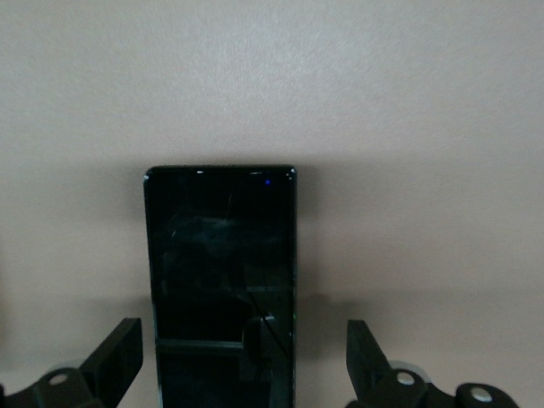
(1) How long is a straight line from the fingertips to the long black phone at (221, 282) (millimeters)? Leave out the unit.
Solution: 31
